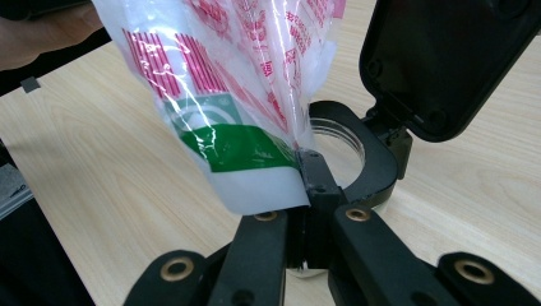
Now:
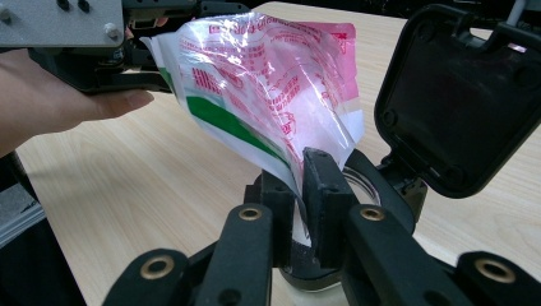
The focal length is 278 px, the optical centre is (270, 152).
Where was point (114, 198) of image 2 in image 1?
[99, 169]
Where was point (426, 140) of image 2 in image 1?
[411, 87]
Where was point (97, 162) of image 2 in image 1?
[80, 135]
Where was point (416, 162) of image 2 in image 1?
[401, 111]
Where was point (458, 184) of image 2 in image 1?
[441, 127]
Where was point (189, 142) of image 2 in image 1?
hidden
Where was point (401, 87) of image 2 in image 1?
[386, 34]
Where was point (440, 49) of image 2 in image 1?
out of view
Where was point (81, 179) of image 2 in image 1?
[64, 152]
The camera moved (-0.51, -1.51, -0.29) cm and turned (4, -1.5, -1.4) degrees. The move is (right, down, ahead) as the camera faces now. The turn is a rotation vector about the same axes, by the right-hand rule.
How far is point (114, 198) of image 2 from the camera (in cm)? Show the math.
Same point in image 1: (99, 169)
Lens distortion: small
Corrected for the turn = (99, 169) rotated by (-4, 1.5, 1.4) degrees = (107, 184)
Parallax in y = 184 - 198 = -14 px
Pixels from centre = 184 - 152 = 32 px
Depth = (focal length * move down - pixels from centre * move ahead) / parallax = (278 * (-1.51) - 32 * (-0.29)) / (-14) = (-419.78 - (-9.28)) / (-14) = -410.5 / (-14) = 29.3 cm
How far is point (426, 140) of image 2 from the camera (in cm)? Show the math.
Same point in image 1: (411, 87)
Lens distortion: small
Corrected for the turn = (411, 87) rotated by (-4, 1.5, 1.4) degrees = (420, 110)
Parallax in y = 110 - 140 = -30 px
Pixels from centre = 110 - 152 = -42 px
Depth = (focal length * move down - pixels from centre * move ahead) / parallax = (278 * (-1.51) - (-42) * (-0.29)) / (-30) = (-419.78 - 12.18) / (-30) = -431.96 / (-30) = 14.4 cm
